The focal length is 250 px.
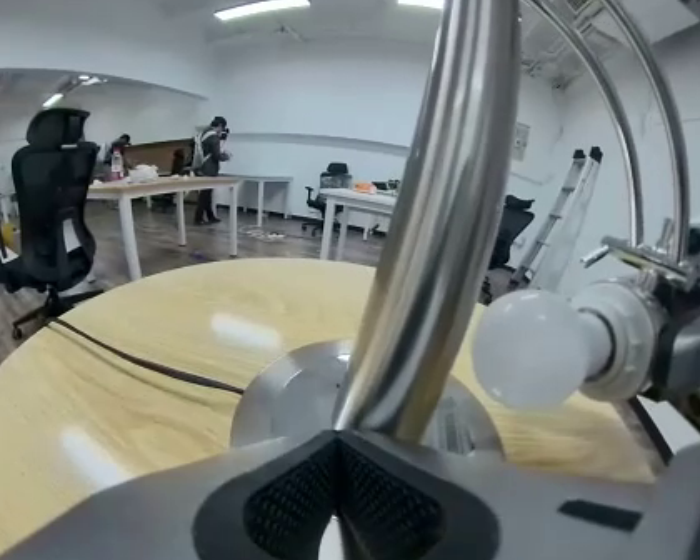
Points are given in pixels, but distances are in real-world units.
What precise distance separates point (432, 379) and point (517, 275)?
3686 mm

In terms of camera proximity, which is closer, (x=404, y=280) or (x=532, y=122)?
(x=404, y=280)

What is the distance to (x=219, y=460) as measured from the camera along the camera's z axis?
0.239 ft

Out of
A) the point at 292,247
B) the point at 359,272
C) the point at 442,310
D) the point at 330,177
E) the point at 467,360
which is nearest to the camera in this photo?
the point at 442,310

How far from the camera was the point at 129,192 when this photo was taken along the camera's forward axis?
111.4 cm

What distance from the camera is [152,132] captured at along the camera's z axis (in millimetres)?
4146

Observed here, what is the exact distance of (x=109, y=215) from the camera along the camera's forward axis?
131.26 inches

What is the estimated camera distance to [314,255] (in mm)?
2733

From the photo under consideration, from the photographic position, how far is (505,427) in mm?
163

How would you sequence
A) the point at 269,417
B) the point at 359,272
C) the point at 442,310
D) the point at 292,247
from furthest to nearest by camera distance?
the point at 292,247, the point at 359,272, the point at 269,417, the point at 442,310

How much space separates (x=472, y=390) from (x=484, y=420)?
7.3 cm

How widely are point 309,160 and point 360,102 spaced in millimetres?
1228

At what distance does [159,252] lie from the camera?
7.159ft

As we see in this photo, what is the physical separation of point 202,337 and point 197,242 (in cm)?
294.2

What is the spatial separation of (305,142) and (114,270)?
3365mm

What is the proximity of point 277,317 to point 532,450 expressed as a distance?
0.260 meters

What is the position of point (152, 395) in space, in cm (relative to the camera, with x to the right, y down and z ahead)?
(-13.8, 7.9, 13.5)

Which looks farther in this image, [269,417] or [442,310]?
[269,417]

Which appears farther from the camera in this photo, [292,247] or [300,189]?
[300,189]

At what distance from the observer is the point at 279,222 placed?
404.2 centimetres

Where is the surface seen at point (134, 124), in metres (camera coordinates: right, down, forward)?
(-4.730, -3.659, 4.134)

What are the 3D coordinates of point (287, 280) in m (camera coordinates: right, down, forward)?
(-0.087, 0.001, 0.343)

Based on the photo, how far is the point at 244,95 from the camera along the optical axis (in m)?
3.728
